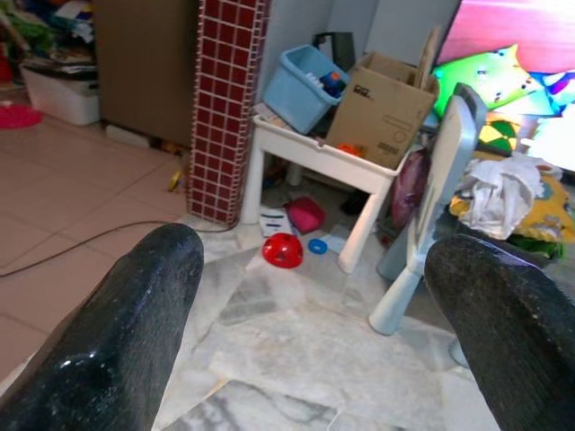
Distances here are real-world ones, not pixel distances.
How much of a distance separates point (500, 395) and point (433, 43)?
3.688 feet

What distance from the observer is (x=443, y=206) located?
891 mm

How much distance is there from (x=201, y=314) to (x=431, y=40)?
39.05 inches

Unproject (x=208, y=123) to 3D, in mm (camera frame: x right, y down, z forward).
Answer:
(-254, -292, 1143)

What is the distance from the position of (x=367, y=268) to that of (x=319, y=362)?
0.433m

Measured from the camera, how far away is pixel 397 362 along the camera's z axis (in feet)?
3.386

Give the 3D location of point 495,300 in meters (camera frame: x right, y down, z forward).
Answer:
(0.041, 0.017, 0.074)

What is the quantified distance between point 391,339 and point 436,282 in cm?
107.5

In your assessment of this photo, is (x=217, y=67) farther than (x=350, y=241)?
No

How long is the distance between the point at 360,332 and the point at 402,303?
0.153 metres

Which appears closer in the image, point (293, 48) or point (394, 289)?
point (394, 289)

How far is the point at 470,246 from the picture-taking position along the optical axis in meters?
0.092

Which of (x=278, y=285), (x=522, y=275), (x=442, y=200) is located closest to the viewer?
(x=522, y=275)

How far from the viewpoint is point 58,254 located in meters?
1.054

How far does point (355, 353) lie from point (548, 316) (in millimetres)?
1037

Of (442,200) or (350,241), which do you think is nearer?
(442,200)

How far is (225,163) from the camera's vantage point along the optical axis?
119.2 cm

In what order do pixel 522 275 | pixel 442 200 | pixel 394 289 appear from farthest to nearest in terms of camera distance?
1. pixel 394 289
2. pixel 442 200
3. pixel 522 275

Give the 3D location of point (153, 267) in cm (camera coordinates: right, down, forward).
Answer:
(-2.8, 1.0, 7.4)

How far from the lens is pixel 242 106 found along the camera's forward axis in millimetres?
1088

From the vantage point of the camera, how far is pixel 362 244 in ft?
3.992

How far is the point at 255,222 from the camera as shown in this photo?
1356mm

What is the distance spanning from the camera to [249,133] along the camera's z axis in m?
1.164
